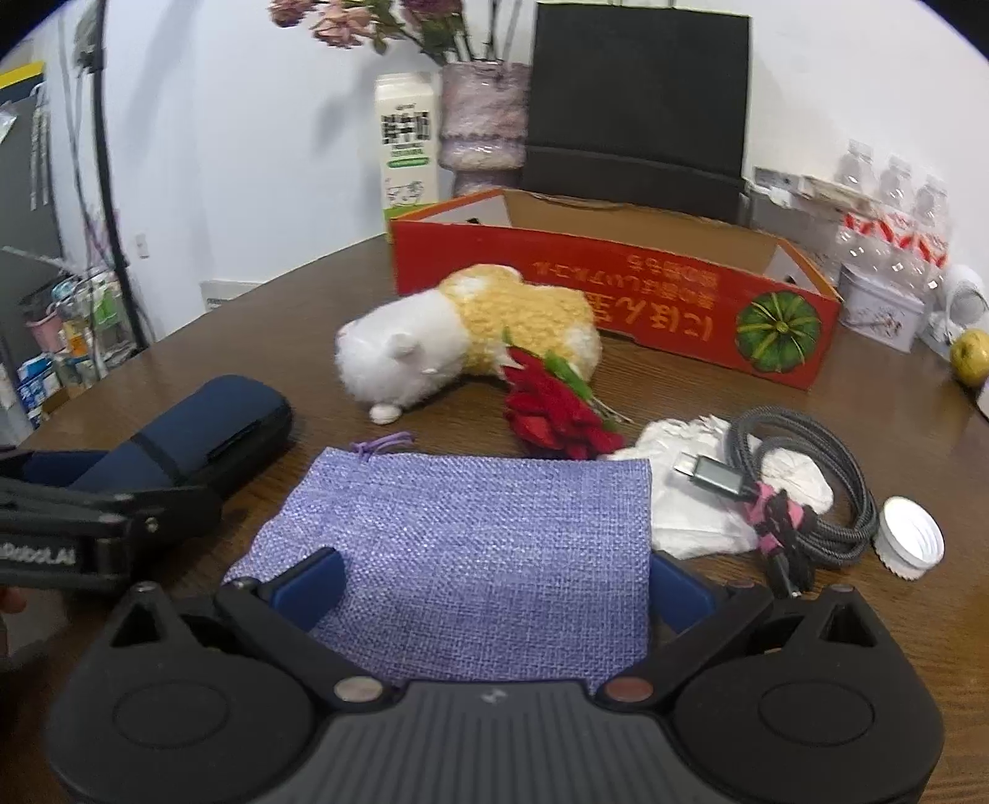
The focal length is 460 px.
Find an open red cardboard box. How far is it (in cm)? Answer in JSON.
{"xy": [618, 285], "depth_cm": 27.9}
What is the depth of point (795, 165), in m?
0.412
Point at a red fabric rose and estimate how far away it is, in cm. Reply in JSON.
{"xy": [556, 414], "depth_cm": 17.0}
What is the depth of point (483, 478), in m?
0.177
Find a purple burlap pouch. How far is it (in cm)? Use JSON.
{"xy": [469, 531], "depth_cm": 15.7}
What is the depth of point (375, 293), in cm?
38.5
